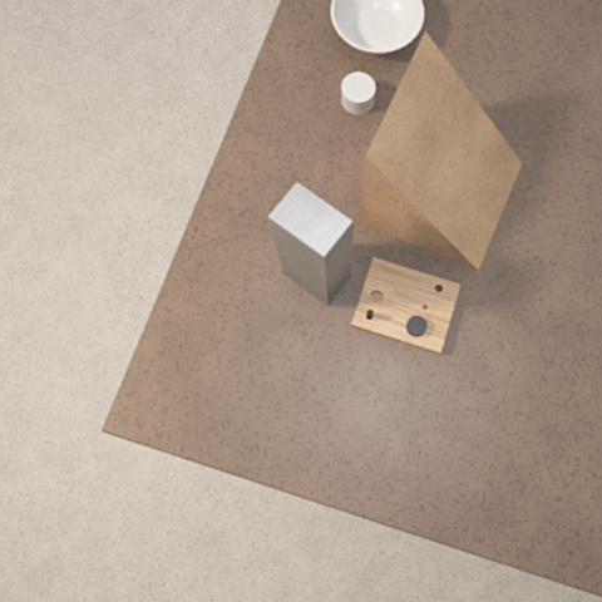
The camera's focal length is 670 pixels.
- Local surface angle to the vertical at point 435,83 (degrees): 42°
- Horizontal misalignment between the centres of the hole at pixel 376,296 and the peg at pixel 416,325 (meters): 0.055 meters
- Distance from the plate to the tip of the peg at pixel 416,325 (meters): 0.008 meters
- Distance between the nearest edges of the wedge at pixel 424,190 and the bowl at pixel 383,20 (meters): 0.072 meters
